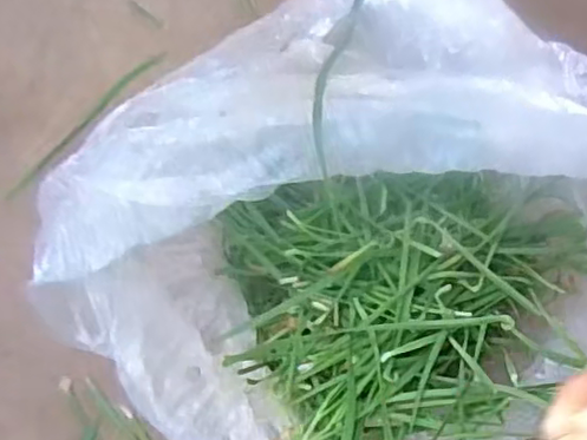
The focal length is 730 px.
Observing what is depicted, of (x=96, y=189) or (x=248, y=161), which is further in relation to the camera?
(x=96, y=189)

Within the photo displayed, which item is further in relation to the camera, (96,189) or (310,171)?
(96,189)

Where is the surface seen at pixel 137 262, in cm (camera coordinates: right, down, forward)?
(-11.8, 3.7, 62.1)

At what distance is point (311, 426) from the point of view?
0.625 meters

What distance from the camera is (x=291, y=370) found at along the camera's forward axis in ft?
2.145

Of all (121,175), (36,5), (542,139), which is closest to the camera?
(542,139)

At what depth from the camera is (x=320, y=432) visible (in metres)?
0.625

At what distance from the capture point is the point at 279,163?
507 millimetres

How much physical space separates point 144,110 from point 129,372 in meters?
0.199

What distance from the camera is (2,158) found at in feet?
3.062

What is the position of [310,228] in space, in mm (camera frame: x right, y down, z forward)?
(19, 10, 728)

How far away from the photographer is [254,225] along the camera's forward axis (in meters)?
0.759

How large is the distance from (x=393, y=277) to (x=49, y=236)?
0.918 feet

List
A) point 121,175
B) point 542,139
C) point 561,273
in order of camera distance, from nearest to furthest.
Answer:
point 542,139 < point 121,175 < point 561,273

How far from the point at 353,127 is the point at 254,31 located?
0.139m

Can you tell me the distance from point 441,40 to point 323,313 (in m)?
0.263

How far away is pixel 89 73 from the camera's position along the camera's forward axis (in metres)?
0.910

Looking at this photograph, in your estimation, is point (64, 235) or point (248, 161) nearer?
point (248, 161)

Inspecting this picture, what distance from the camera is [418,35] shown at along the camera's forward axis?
1.958 ft

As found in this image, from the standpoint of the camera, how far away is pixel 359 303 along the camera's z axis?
0.677 metres

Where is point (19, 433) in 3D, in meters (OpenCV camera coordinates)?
(-0.312, 0.256, 0.920)

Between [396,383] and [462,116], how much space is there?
0.846ft

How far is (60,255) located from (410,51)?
0.303 metres
